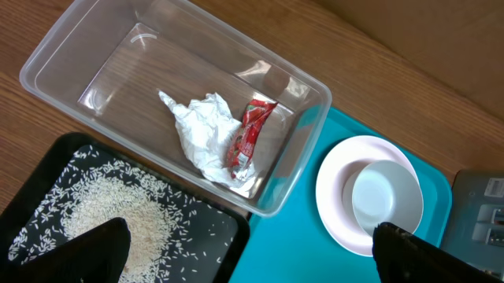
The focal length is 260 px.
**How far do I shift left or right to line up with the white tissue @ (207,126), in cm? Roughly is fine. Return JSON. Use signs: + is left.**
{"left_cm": 6}

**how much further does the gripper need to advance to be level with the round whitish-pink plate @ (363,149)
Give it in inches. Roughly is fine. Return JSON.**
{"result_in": 12}

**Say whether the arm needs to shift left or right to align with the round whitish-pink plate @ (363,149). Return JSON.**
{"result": "right"}

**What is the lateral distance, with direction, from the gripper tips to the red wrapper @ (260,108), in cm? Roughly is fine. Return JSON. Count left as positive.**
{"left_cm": -1}

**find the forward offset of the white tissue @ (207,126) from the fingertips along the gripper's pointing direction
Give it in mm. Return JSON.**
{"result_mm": 249}

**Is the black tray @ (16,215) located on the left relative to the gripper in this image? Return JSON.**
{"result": true}

